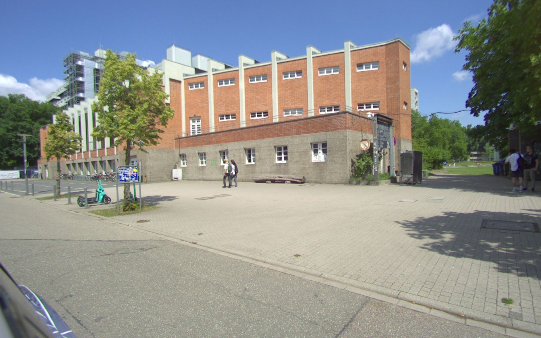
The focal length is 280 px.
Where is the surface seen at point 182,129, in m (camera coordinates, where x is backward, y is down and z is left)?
(-28.39, -3.82, 8.45)

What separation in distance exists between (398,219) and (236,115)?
2202cm

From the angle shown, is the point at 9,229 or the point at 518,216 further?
the point at 9,229

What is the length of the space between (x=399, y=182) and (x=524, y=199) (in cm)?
959

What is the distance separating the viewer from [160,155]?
26653 millimetres

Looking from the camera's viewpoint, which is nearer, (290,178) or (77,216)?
(77,216)

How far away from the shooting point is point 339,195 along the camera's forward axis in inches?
478

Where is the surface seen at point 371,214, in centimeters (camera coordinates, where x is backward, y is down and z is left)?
(-770, 123, -287)

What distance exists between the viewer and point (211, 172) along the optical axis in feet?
79.0

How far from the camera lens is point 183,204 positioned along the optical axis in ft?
37.4

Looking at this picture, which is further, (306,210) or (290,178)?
(290,178)

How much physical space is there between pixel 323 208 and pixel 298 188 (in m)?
7.23

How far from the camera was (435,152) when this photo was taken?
156 feet

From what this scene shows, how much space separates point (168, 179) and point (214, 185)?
27.5 ft

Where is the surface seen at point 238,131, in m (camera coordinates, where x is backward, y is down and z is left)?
(-21.79, -2.77, 2.13)

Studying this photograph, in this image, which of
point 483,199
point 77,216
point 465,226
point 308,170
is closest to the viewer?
point 465,226

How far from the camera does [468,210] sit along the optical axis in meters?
7.52

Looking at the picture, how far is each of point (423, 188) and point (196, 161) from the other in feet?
60.6

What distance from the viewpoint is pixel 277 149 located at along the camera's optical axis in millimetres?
20101

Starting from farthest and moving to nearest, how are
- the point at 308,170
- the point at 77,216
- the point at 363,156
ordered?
the point at 308,170 > the point at 363,156 > the point at 77,216

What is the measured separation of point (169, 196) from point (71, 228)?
729 cm

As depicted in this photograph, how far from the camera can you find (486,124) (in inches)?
1098

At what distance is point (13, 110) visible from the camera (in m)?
65.0
